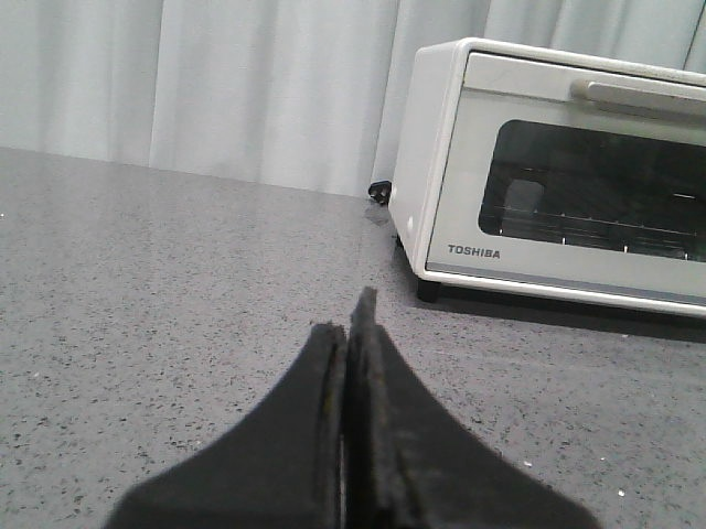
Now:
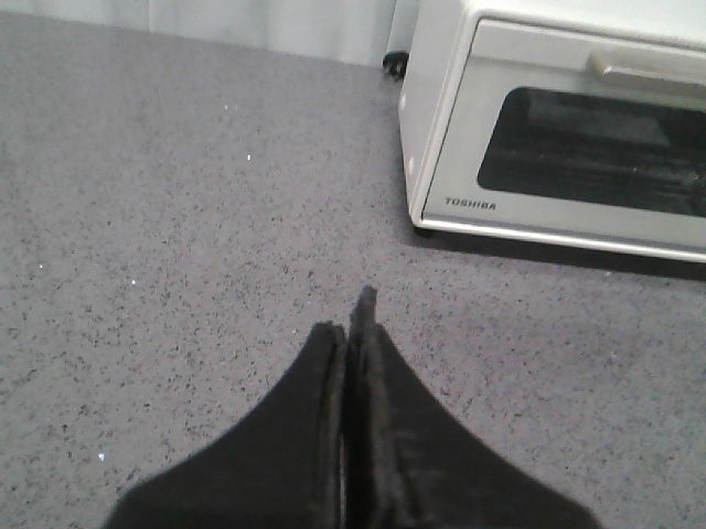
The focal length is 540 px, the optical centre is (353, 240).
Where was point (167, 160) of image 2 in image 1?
[157, 240]
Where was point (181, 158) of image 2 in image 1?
[172, 239]
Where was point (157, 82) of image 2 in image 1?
[152, 194]
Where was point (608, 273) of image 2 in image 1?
[624, 336]
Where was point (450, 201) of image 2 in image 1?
[453, 248]
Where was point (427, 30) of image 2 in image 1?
[414, 119]
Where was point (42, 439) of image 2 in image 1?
out of view
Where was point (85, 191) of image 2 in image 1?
[68, 256]
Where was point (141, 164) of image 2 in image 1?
[131, 241]
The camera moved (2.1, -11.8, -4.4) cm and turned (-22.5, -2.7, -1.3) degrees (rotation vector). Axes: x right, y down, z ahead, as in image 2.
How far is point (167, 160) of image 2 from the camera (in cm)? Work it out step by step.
In image 1: (157, 240)
Lens distortion: small
With the camera's turn undone = (157, 240) rotated by (22.5, 2.7, 1.3) degrees = (173, 14)
Parallax in y = 14 - 160 = -146 px
Pixels from centre = 14 - 240 = -226 px
Depth = (focal length · move down - pixels from centre · move ahead) / parallax = (540 · (-11.8) - (-226) · (-4.4)) / (-146) = (-6372 - 994.4) / (-146) = -7366.4 / (-146) = 50.5 cm
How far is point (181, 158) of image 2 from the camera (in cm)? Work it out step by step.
In image 1: (172, 239)
Lens distortion: small
With the camera's turn undone = (172, 239) rotated by (22.5, 2.7, 1.3) degrees = (189, 13)
Parallax in y = 13 - 158 = -145 px
Pixels from centre = 13 - 240 = -227 px
Depth = (focal length · move down - pixels from centre · move ahead) / parallax = (540 · (-11.8) - (-227) · (-4.4)) / (-145) = (-6372 - 998.8) / (-145) = -7370.8 / (-145) = 50.8 cm
